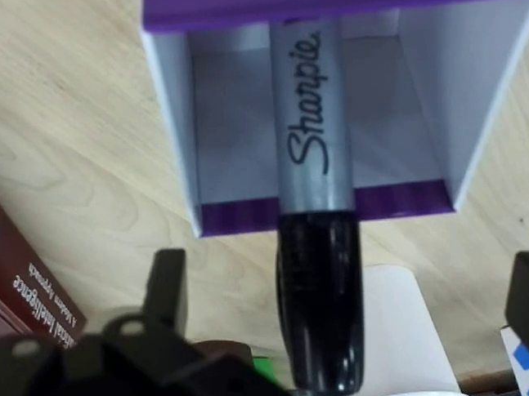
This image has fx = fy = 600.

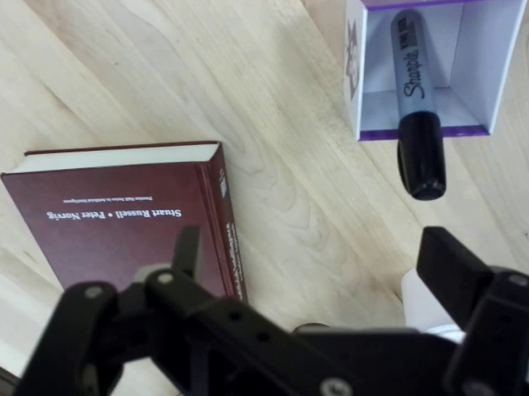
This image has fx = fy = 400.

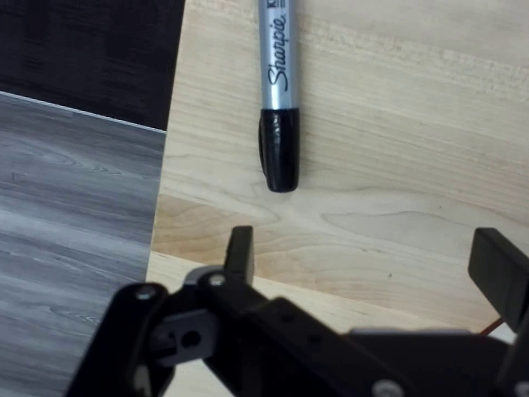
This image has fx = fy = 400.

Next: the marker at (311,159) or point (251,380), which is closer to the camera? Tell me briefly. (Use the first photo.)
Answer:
Point (251,380) sits closer.
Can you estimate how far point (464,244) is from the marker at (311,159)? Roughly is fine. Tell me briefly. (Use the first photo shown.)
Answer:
I get 246 mm.
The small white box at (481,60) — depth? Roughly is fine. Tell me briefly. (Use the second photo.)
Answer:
Close to 262 mm.
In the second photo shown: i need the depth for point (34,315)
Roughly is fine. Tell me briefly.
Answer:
The camera is 526 mm from point (34,315).
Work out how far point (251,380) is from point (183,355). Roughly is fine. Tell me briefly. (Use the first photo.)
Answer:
The distance is about 17 mm.
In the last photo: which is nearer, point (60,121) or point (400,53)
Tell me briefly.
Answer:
Pretty sure it's point (400,53).
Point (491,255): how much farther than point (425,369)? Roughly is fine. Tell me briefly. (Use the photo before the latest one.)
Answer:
It's 333 mm farther away.
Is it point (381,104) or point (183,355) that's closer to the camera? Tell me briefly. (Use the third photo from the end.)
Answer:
Closer: point (183,355)
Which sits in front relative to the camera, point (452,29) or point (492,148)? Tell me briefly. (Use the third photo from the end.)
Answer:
Point (452,29) sits closer.
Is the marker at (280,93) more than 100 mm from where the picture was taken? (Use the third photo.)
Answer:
Yes.
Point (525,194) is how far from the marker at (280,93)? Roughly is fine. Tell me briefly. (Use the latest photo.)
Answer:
Around 165 mm, point to point.
